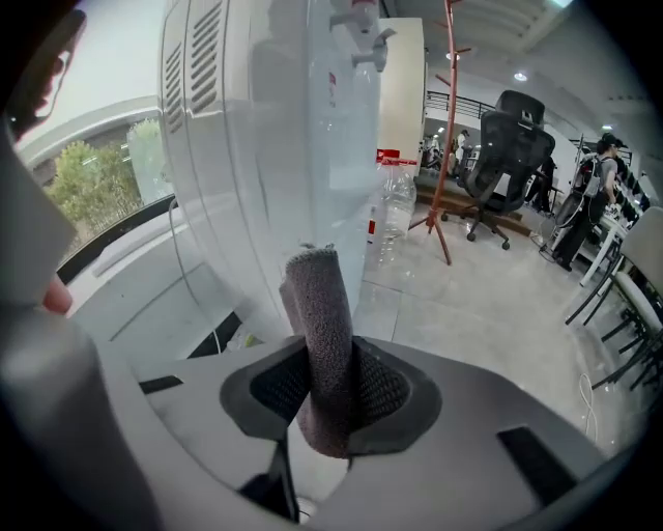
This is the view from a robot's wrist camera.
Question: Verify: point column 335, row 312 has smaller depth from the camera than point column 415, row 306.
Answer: Yes.

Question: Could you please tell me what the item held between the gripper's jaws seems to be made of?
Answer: It seems to be made of a soft, fuzzy fabric.

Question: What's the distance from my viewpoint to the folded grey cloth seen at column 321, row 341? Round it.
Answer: 3 in.

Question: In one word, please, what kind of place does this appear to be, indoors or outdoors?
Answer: Indoors

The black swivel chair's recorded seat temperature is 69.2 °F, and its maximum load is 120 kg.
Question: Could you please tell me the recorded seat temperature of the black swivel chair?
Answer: The recorded seat temperature of the black swivel chair is 69.2 °F.

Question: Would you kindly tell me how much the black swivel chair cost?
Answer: I can't tell from the photo how much the chair cost.

